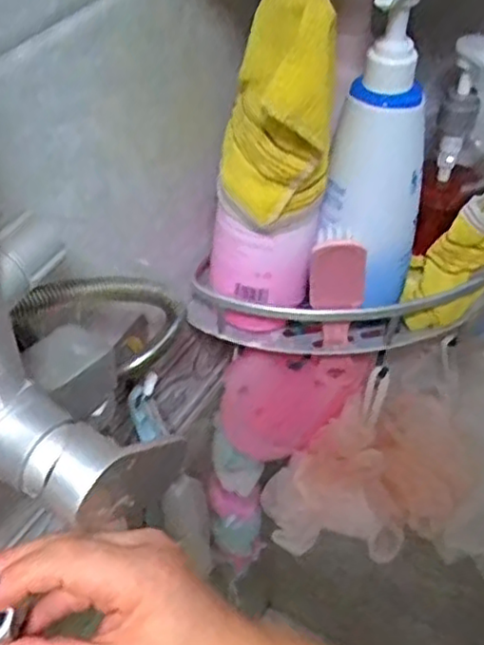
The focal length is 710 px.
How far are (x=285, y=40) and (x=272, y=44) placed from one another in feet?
0.035

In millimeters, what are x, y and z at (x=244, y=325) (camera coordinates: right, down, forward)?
(2, 2, 513)

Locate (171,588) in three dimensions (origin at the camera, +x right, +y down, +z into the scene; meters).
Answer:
(-0.032, 0.119, 0.313)

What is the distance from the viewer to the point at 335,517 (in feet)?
1.716

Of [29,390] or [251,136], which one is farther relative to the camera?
[251,136]

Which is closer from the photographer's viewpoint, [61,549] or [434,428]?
[61,549]

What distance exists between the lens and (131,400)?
0.516 m

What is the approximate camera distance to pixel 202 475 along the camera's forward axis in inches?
26.91

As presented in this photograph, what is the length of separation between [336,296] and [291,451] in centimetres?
15.6

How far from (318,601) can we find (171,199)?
0.859 m

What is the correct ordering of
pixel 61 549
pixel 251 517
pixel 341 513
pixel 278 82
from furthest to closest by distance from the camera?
1. pixel 251 517
2. pixel 341 513
3. pixel 278 82
4. pixel 61 549

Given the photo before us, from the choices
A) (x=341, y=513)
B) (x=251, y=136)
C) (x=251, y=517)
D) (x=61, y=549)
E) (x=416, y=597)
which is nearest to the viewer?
(x=61, y=549)

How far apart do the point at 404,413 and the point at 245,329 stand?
14.2 cm

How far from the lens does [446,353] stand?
55.2cm

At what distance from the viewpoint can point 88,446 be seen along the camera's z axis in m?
0.321

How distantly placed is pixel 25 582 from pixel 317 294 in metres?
0.253

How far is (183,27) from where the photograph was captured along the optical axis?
40.3 centimetres

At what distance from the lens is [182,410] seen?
24.02 inches

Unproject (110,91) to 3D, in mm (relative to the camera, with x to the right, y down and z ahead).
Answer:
(-69, -121, 371)

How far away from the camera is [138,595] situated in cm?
30.5

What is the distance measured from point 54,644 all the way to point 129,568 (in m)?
0.049

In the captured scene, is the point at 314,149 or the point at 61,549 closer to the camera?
the point at 61,549

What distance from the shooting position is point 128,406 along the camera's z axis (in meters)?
0.521
